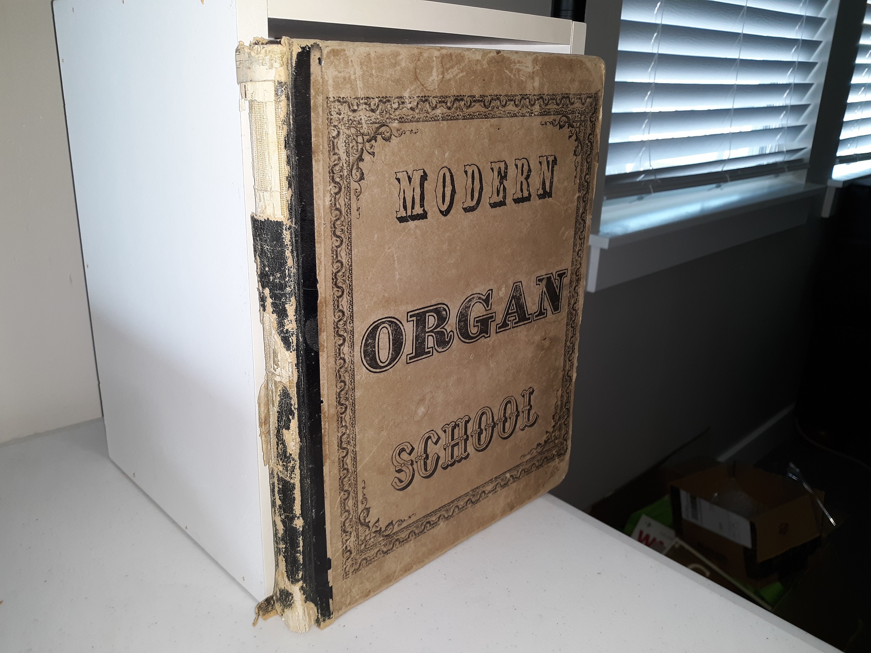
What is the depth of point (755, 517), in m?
1.325
